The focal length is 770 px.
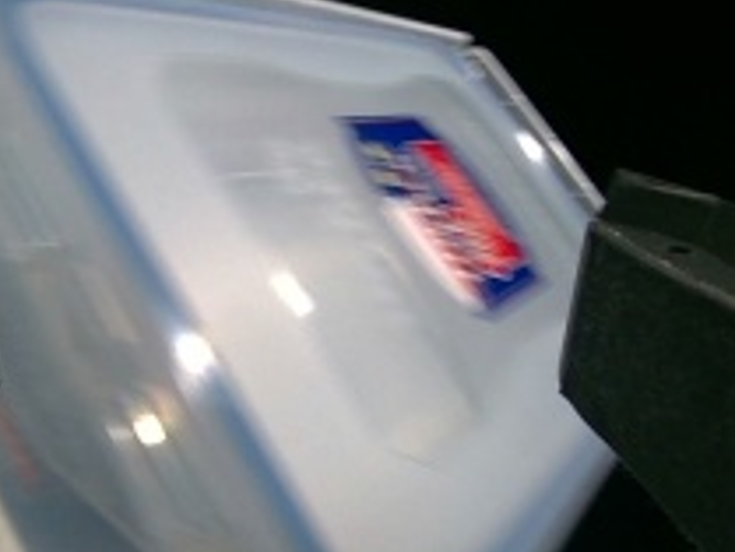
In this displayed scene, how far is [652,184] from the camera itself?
10.98 inches

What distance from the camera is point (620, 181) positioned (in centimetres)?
28.0

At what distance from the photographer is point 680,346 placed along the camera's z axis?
9.1 cm

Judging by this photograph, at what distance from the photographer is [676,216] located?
27.4 centimetres

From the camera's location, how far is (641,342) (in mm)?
97
